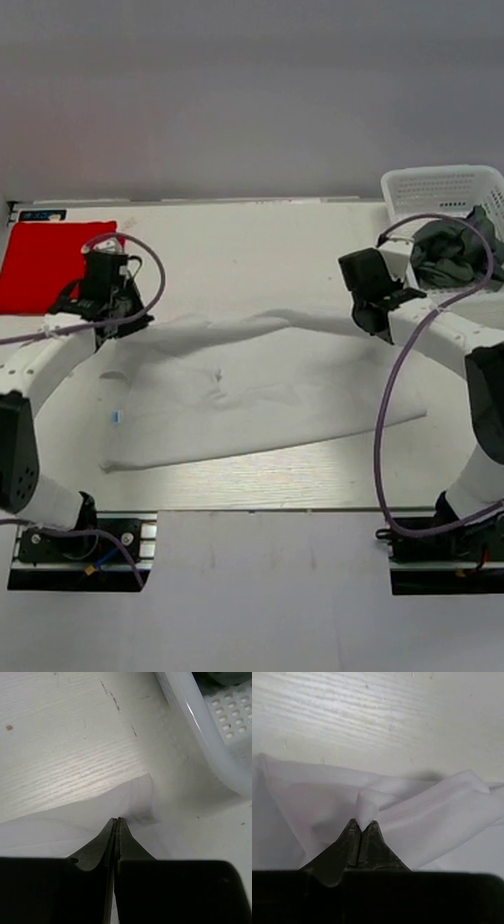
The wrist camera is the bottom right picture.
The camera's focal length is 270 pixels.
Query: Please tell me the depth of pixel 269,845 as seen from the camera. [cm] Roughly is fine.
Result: 22 centimetres.
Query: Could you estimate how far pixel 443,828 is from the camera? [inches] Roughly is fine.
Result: 9 inches.
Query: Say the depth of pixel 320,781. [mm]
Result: 224 millimetres.
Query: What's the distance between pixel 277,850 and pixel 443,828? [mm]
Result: 143 millimetres.
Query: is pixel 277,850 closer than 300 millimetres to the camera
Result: Yes.
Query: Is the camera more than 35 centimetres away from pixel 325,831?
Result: No.
